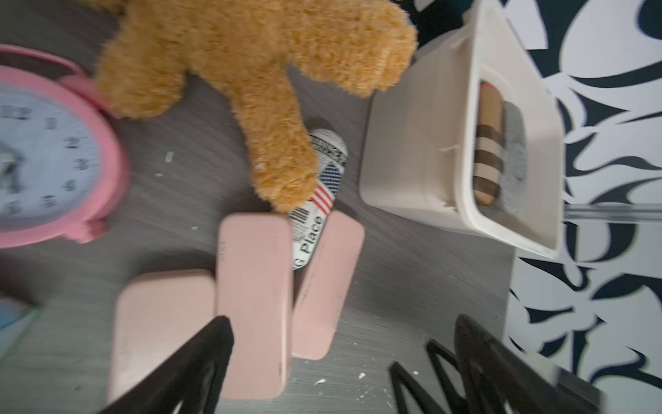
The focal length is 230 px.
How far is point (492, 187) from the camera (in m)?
0.29
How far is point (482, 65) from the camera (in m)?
0.30
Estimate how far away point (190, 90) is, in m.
0.23
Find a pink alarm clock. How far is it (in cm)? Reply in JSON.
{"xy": [63, 160], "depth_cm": 14.9}
